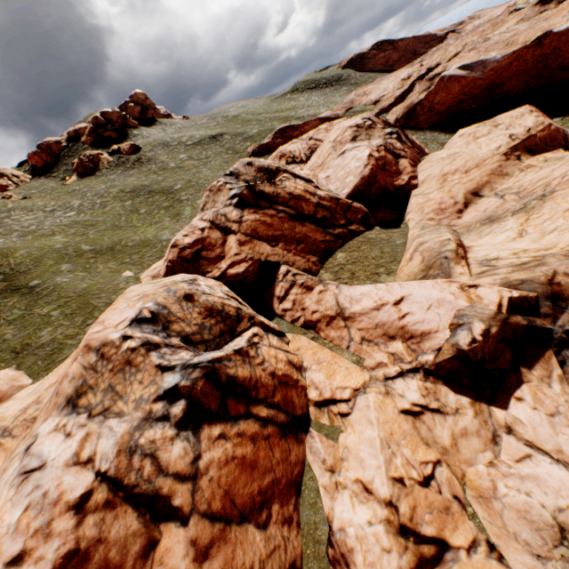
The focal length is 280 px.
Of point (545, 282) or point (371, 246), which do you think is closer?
point (545, 282)

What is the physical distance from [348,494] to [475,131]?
109ft

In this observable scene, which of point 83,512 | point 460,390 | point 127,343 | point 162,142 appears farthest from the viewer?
point 162,142

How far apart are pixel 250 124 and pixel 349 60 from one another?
37.4 metres

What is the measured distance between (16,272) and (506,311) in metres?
38.4

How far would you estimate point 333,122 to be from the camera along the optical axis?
45.6 metres

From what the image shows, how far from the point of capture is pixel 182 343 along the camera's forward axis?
490 inches

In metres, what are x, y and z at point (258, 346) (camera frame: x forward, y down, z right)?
(13.38, 2.90, -1.23)

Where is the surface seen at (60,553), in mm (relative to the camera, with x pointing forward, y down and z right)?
(7000, 6617, -5502)

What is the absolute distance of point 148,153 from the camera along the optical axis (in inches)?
2076

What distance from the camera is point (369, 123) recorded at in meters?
29.7

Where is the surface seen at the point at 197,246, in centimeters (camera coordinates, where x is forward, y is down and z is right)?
(2041, -271, -622)

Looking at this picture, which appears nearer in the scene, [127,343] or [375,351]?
[127,343]

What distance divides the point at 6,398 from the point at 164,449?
48.7 feet

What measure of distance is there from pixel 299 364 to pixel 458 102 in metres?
42.5

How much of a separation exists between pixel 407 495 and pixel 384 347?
6.58 m

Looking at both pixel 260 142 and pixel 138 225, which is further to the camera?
pixel 260 142

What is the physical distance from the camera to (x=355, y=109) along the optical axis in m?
51.1

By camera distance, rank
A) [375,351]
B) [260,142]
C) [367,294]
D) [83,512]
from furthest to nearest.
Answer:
[260,142], [367,294], [375,351], [83,512]

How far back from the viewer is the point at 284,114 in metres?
59.7

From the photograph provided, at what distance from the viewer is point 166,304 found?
13.1m

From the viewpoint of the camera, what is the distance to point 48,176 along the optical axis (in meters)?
55.4

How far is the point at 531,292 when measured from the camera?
43.2 feet
